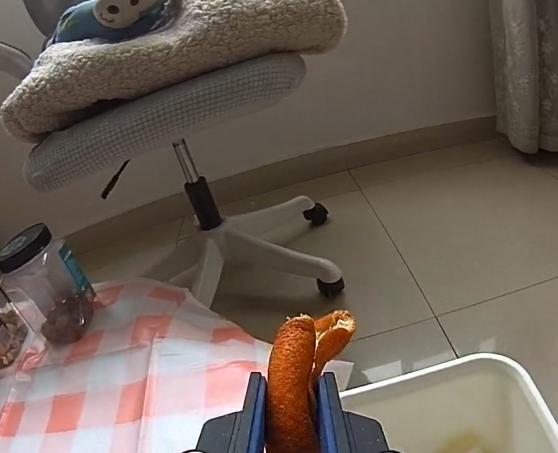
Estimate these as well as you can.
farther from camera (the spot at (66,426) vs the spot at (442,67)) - The spot at (442,67).
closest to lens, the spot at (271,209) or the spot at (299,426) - The spot at (299,426).
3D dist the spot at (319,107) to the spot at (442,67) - 0.46 meters.
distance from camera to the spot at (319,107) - 1.31 meters.
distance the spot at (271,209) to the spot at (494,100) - 0.96 meters.
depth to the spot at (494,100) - 1.30 meters.
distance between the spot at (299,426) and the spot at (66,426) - 0.42 meters.
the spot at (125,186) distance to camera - 1.36 meters.
